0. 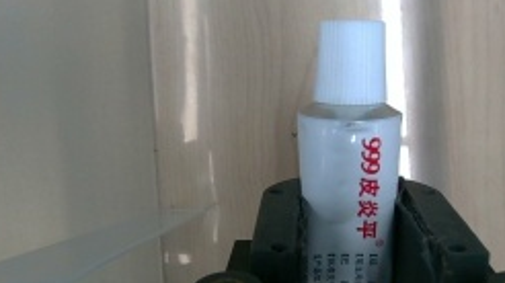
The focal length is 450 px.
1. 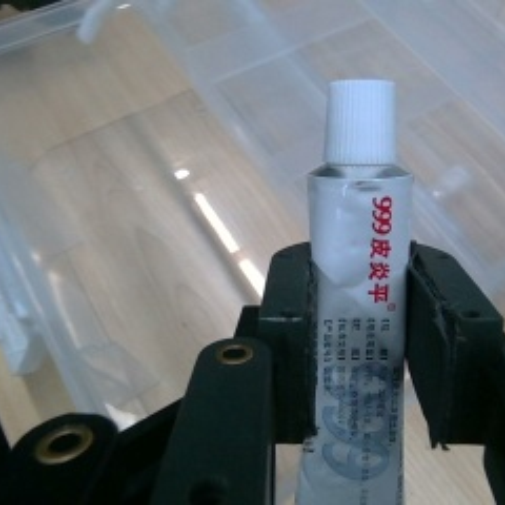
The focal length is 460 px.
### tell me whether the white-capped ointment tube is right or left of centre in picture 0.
right

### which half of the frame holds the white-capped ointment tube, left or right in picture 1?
right

